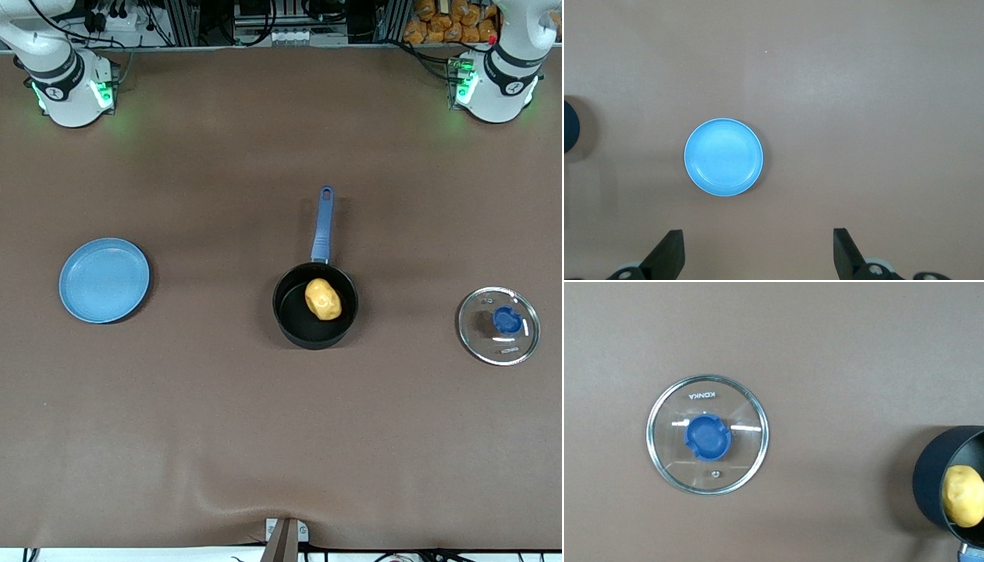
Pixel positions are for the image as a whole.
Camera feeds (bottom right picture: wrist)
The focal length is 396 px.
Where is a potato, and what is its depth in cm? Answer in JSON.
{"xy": [964, 496], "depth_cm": 53.2}
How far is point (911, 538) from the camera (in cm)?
60.8
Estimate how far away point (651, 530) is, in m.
0.592
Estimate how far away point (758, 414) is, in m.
0.565
